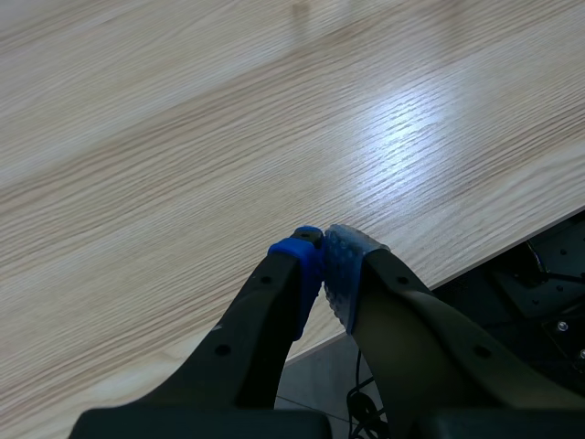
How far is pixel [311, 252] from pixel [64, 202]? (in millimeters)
221 millimetres

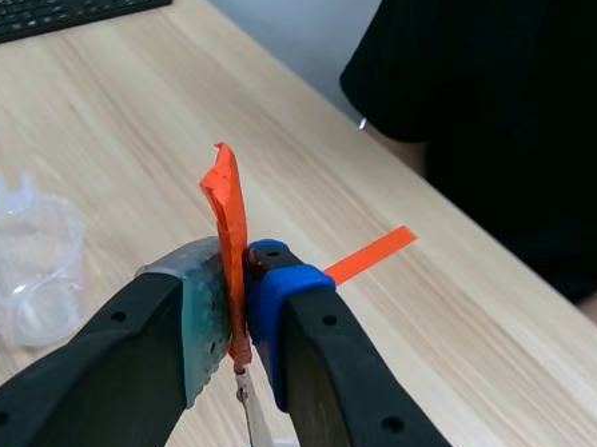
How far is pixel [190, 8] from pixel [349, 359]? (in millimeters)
763 millimetres

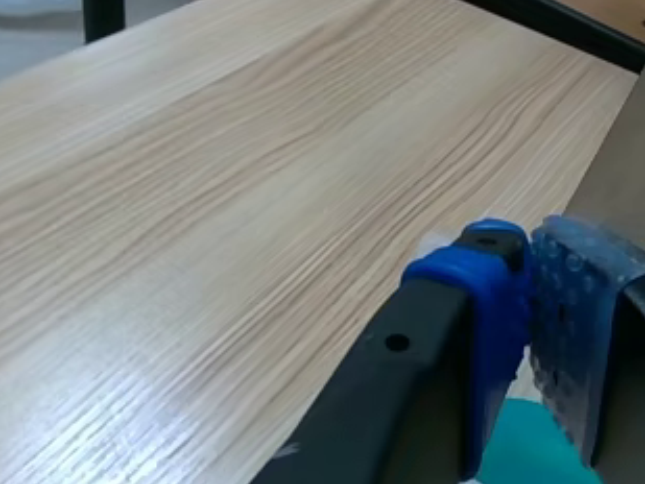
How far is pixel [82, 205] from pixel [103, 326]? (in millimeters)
75 millimetres

